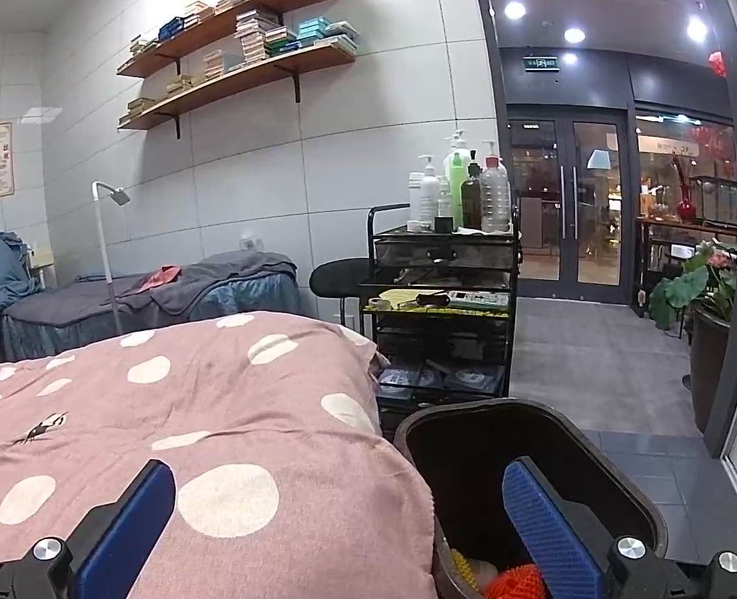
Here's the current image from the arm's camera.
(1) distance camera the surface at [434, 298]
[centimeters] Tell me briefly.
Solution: It's about 82.9 cm away.
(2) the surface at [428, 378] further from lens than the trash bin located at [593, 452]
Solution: Yes
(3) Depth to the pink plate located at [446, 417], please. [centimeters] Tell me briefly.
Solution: I don't see any pink plate in this image.
